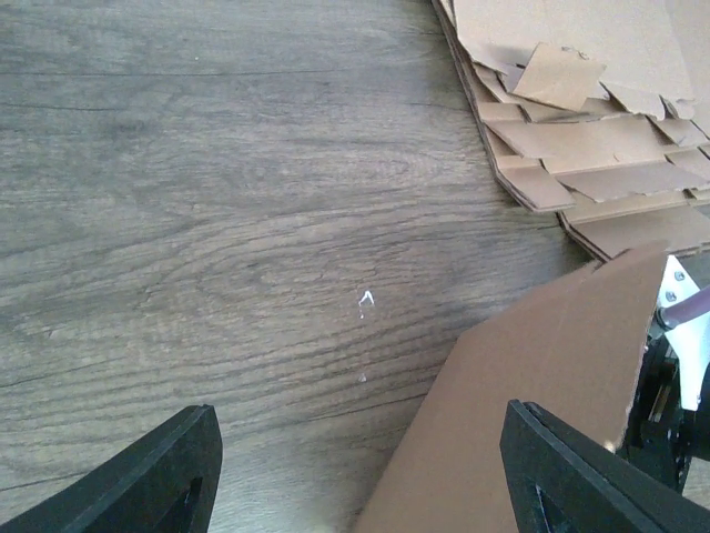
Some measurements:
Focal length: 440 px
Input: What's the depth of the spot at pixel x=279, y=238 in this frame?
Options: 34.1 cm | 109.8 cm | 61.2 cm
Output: 34.1 cm
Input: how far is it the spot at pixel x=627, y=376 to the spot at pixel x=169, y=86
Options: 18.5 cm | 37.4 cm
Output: 37.4 cm
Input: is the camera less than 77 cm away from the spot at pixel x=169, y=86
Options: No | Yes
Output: Yes
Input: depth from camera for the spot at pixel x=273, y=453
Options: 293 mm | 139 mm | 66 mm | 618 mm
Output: 293 mm
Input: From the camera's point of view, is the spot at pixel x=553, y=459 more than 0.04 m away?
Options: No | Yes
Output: Yes
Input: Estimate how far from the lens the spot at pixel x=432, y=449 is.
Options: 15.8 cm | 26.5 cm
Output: 26.5 cm
